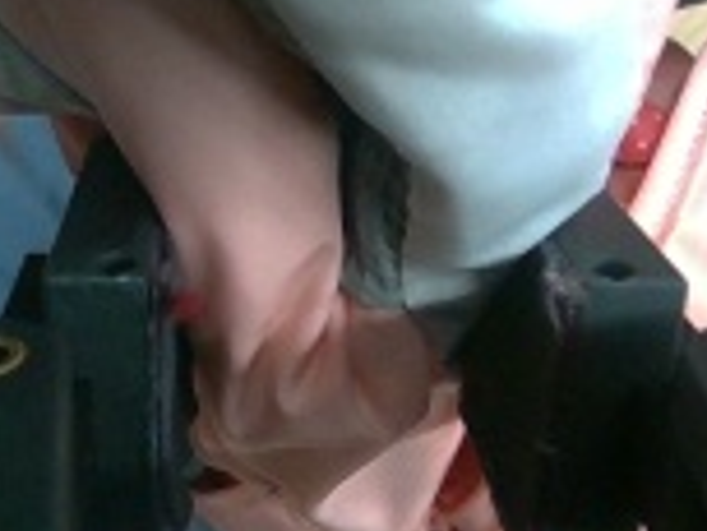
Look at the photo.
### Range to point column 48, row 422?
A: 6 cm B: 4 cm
A

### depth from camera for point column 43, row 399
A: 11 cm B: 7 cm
B

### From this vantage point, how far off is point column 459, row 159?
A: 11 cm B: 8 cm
B

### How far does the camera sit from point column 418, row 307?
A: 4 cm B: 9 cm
B

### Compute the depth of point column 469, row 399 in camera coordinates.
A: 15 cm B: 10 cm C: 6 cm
B

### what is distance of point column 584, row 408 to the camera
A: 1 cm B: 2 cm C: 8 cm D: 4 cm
C

